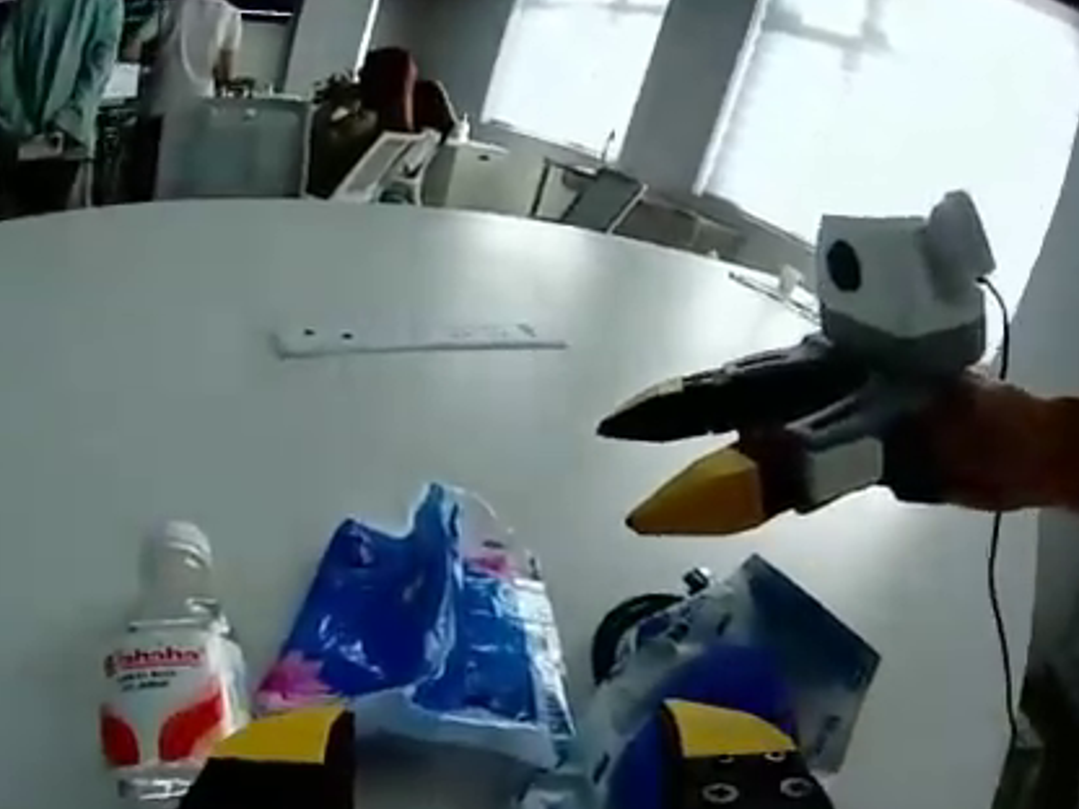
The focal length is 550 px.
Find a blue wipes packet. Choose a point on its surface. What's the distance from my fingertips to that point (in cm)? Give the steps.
Where the fingertips would meet: pixel (494, 683), depth ~ 12.4 cm
Blue wipes packet: pixel (424, 628), depth ~ 19.1 cm
Ahead = object depth - fingertip depth = 19.1 - 12.4 = 6.7 cm
Right of the fingertips ~ -2.7 cm
Down from the fingertips ~ 0.6 cm
Straight-line distance = sqrt(ahead**2 + right**2 + down**2) = sqrt(6.7**2 + (-2.7)**2 + 0.6**2) = 7.2 cm
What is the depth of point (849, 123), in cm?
177.9
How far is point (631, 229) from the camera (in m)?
2.444
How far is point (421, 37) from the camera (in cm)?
422.3
